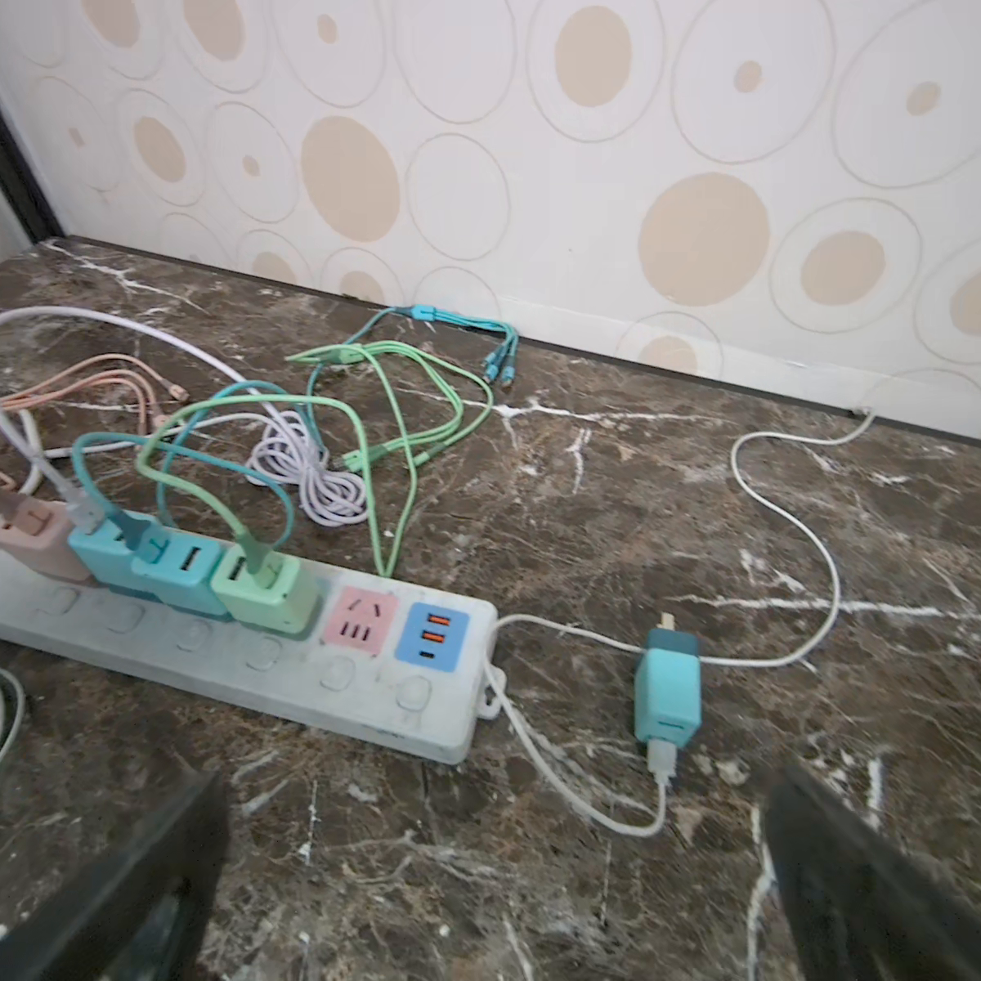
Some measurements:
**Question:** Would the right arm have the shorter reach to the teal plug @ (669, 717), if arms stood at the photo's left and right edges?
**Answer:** Yes

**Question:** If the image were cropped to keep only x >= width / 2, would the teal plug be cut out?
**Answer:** No

